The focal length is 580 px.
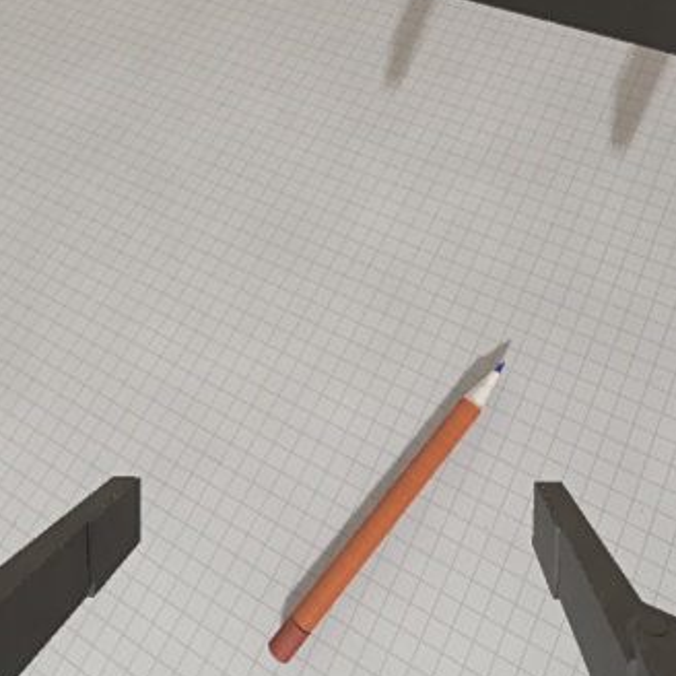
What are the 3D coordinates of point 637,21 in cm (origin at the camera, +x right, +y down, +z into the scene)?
(67.2, -71.0, 112.5)

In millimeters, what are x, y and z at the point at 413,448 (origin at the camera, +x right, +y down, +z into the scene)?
(33, 45, 250)

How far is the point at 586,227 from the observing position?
0.823 ft

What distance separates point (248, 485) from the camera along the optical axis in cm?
26.7

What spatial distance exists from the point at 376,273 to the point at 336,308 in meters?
0.025

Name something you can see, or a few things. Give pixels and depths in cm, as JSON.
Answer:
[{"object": "pen", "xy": [380, 522], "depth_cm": 23.7}]

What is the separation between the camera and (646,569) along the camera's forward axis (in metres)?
0.215

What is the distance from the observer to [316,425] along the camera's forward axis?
0.869ft

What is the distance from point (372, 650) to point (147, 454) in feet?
0.417

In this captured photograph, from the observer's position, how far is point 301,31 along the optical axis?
32.6cm

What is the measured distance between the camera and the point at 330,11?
0.324m

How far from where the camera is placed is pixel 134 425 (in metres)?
0.289

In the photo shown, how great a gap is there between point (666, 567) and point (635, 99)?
0.696 ft

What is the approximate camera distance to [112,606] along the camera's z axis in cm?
27.1
